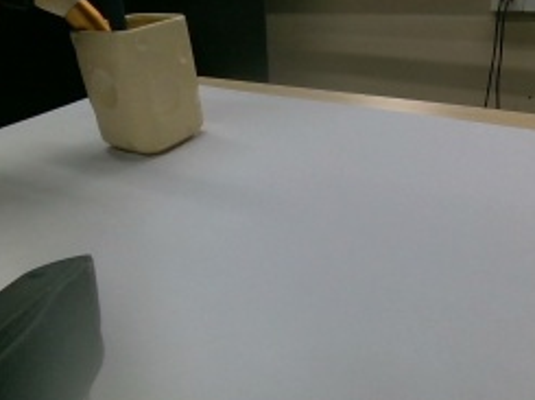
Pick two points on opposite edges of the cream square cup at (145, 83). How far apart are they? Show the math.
Physical span ~ 9.8 cm
Edge pixels: (90, 98), (195, 70)
Span in pixels = sqrt((195 - 90)**2 + (98 - 70)**2) = 109 px
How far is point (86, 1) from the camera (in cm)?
39.7
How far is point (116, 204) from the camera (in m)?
0.362
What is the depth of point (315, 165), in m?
0.385
